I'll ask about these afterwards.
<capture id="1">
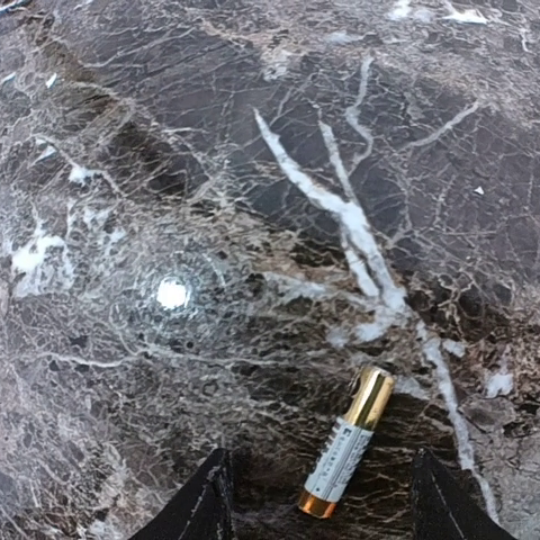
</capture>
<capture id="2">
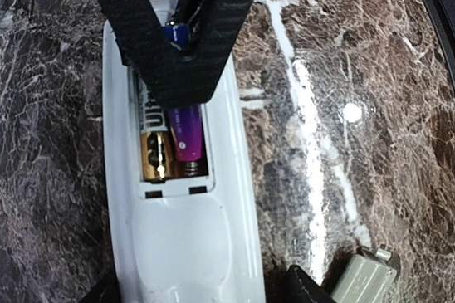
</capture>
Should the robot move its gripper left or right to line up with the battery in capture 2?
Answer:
left
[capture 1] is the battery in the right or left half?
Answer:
right
